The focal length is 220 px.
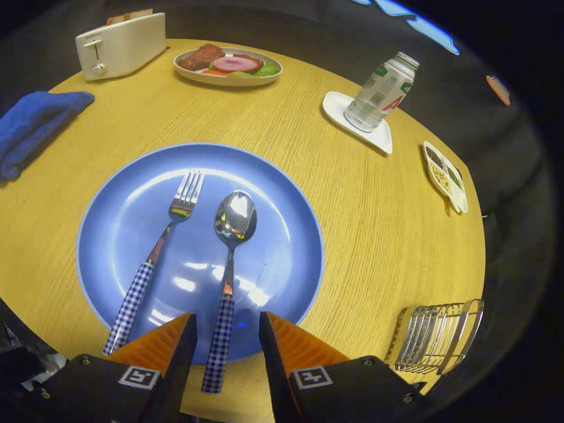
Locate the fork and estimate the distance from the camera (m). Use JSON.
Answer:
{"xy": [135, 295], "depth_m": 0.116}

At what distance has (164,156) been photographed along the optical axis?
0.581 feet

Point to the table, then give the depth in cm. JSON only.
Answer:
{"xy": [368, 234], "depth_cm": 25.1}

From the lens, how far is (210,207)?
193 mm

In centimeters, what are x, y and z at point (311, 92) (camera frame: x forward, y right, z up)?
(37.7, 7.2, 26.9)

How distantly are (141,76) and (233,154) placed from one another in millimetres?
332

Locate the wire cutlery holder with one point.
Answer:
[433,338]

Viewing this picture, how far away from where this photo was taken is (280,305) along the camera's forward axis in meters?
0.168

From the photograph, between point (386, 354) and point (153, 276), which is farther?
point (386, 354)

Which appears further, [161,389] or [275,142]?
[275,142]

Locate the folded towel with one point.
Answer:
[23,130]

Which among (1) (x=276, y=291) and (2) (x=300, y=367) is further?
(1) (x=276, y=291)

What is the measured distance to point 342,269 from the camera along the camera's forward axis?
0.219 metres

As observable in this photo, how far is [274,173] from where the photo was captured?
0.207 m

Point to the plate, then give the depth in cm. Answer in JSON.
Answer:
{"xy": [121, 227], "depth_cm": 15.4}

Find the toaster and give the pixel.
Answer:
[121,45]

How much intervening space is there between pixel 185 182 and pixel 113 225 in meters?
0.083

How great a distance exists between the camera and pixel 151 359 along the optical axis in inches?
2.58

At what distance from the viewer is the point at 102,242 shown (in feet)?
0.456

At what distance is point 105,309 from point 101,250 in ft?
0.195

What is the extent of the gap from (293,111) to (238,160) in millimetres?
184

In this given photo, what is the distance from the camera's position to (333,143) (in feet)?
1.007

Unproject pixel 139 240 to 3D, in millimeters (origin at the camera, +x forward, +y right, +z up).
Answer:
(158, -120, -27)
